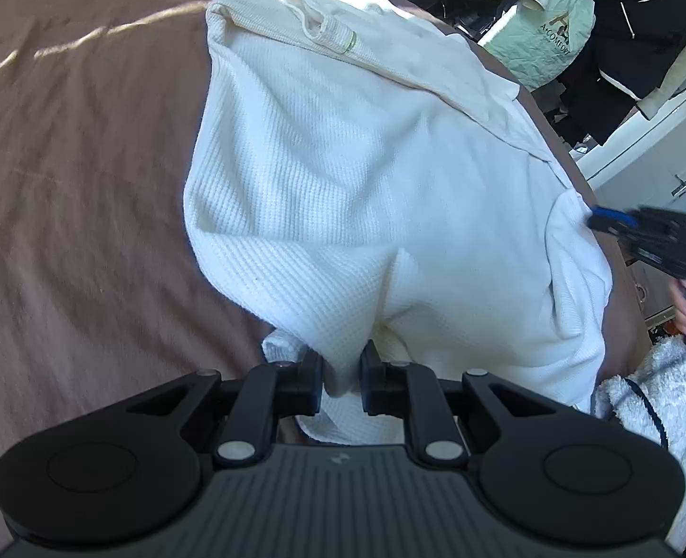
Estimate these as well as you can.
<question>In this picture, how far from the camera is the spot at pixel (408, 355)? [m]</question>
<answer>0.190 m, roughly.</answer>
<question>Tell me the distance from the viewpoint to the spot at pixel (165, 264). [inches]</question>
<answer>Estimated at 6.1 in.</answer>
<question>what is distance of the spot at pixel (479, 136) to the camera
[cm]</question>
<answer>Roughly 38.4 cm from the viewpoint.</answer>
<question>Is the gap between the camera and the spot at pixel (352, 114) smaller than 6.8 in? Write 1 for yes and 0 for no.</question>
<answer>0</answer>
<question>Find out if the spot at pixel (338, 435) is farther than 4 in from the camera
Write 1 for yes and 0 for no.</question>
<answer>1</answer>
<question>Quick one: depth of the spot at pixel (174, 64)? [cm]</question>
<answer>I'd say 20.6 cm.</answer>
